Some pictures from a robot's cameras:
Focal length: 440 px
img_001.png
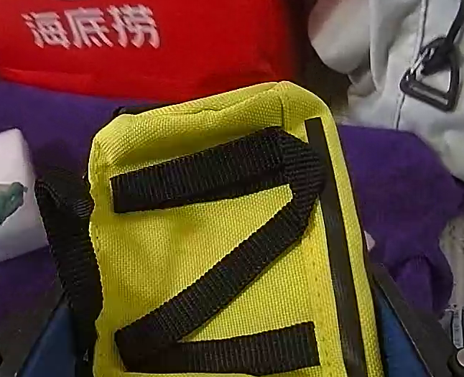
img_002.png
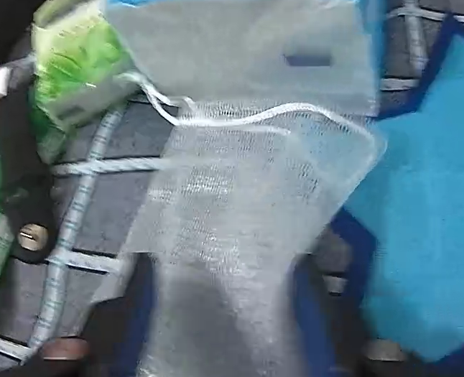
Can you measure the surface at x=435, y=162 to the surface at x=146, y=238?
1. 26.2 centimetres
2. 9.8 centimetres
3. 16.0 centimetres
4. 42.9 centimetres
2. 9.8 centimetres
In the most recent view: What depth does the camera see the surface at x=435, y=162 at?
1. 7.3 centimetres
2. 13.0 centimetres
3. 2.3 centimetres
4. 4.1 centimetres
2. 13.0 centimetres
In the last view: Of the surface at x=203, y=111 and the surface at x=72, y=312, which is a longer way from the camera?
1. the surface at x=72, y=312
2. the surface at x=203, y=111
2. the surface at x=203, y=111
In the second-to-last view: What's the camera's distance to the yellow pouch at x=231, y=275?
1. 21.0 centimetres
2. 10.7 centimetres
2. 10.7 centimetres
